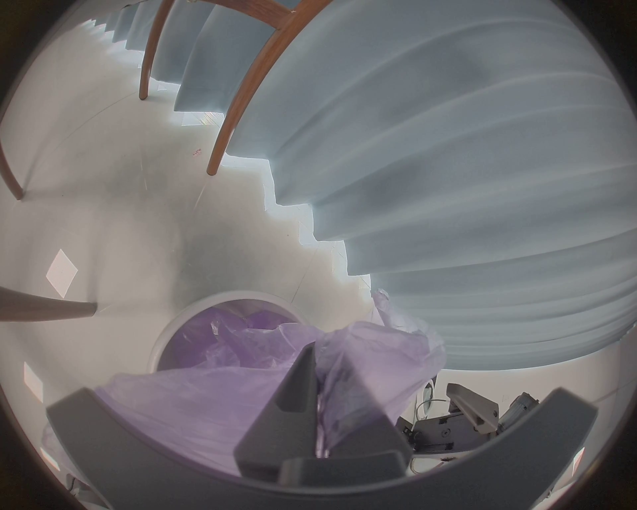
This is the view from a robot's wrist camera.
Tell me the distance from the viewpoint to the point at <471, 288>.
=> Around 46 cm.
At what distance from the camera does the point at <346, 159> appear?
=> Close to 30 cm.
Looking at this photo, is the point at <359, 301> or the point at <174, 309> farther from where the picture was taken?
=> The farther one is the point at <359, 301>.
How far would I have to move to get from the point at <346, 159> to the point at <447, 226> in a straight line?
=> The distance is about 32 cm.
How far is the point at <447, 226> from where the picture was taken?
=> The camera is 39 cm from the point at <447, 226>.
